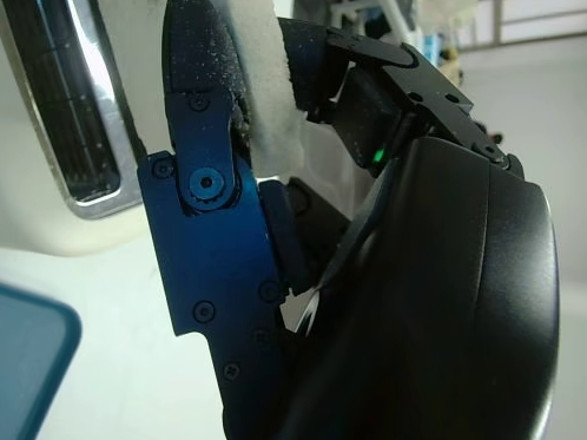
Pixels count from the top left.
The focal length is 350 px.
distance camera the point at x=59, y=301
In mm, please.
327 mm
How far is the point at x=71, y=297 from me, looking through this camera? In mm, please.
336 mm
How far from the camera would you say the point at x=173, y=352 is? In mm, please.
448 mm
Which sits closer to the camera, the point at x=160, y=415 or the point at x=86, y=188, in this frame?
the point at x=86, y=188
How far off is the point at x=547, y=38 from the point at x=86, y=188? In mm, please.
5177 mm
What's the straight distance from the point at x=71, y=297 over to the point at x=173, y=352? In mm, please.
157 mm
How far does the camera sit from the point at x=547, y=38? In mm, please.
3885 mm
